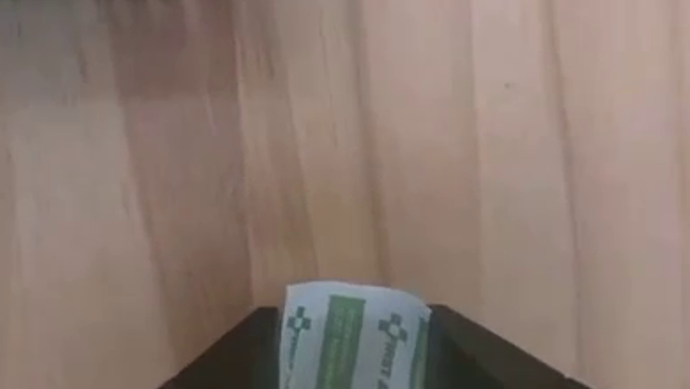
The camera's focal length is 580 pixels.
Input: How far is the point at (471, 336) located from the point at (114, 255) in mm? No need to be exact. Say it as you would aloud.
Output: sixty-nine millimetres
Input: Camera distance of the point at (114, 255) in mm? No need to be exact. Say it as you would aloud.
Output: one hundred ten millimetres
Input: The point at (450, 372) from the point at (659, 373), distance in mm? No need to be exact. Say it as you would aloud.
Output: fifty-eight millimetres
